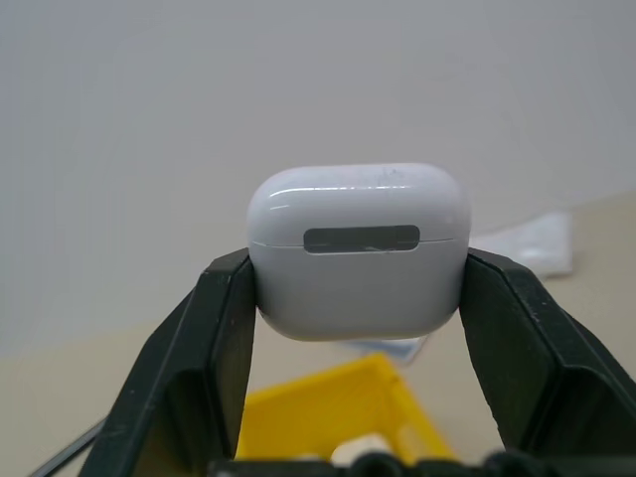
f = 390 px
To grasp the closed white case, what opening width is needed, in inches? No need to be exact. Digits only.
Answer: 2
